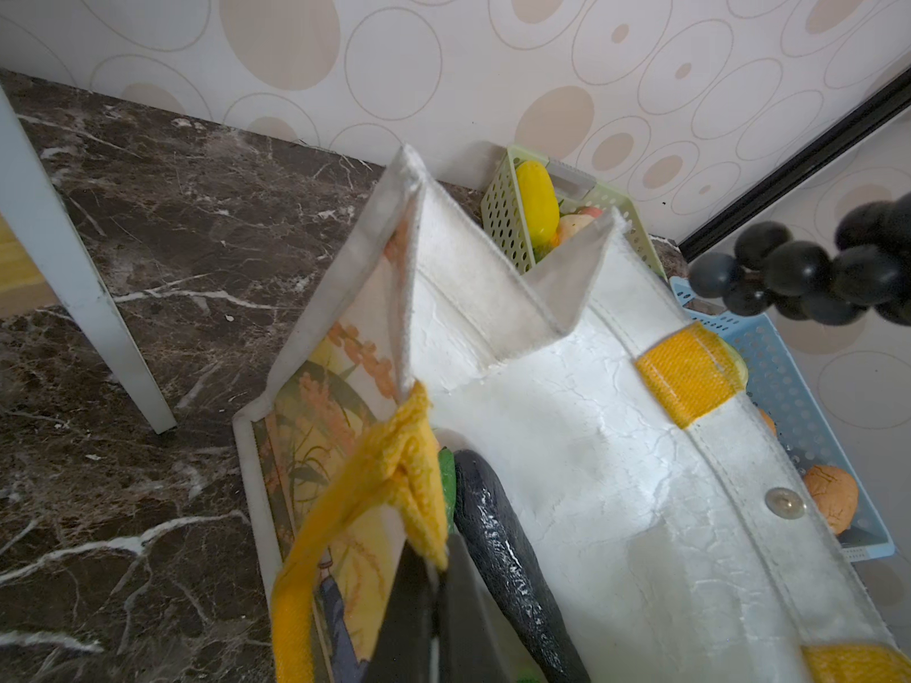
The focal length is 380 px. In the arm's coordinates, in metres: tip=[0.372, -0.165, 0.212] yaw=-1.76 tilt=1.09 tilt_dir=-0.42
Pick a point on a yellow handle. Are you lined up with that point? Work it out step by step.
Yellow handle: at (397, 473)
Going straight down, the gripper lands at: (301, 592)
Error right in the image ≈ -0.018 m (measured in the arm's xy plane; from this camera angle, the point appears right of the landing spot)
Error up in the image ≈ 0.013 m
Image right, in the arm's axes = (cos(yaw), sin(yaw)) = (cos(-1.76), sin(-1.76)) = (-0.188, -0.982)
Image up, in the arm's axes = (-sin(yaw), cos(yaw)) = (0.982, -0.188)
Move = error right × image right + error up × image up = -0.018 × (-0.188, -0.982) + 0.013 × (0.982, -0.188) = (0.016, 0.015) m
Target = tip + move = (0.372, -0.165) + (0.016, 0.015) = (0.388, -0.150) m
Distance to move = √(0.016² + 0.015²) = 0.022 m
Lined up (within 0.02 m)? 0.022 ≥ 0.02, so no
